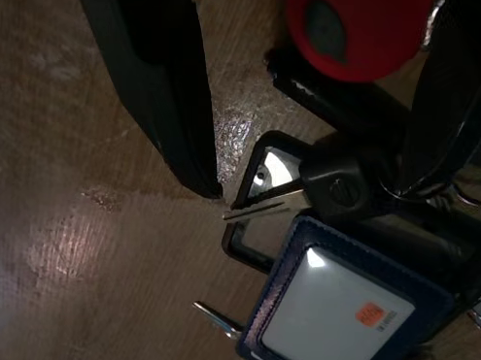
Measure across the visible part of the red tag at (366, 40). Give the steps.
Physical span ≈ 3.5 cm
Opposite edges: (293, 40), (423, 40)
Apparent span = 423 − 293 = 130 px
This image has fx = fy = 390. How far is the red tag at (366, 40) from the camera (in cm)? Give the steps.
Distance from the camera = focal length × physical span ÷ apparent span = 390 × 3.5 ÷ 130 = 10.5 cm
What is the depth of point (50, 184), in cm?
19.4
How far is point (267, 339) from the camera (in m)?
0.203
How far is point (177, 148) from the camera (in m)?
0.082
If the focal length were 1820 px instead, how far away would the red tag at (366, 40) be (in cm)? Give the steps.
Distance from the camera = focal length × physical span ÷ apparent span = 1820 × 3.5 ÷ 130 = 49.0 cm
